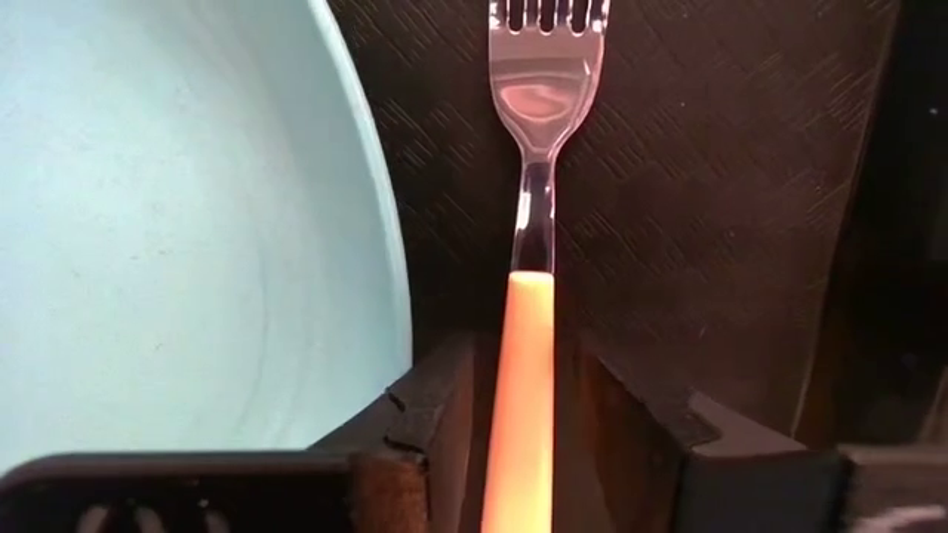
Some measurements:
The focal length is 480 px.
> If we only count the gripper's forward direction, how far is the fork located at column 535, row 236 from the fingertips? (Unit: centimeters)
Still 1.1cm.
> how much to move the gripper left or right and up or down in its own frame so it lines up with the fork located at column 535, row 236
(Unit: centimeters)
You'd move 0.2cm to the right and 2.4cm up.
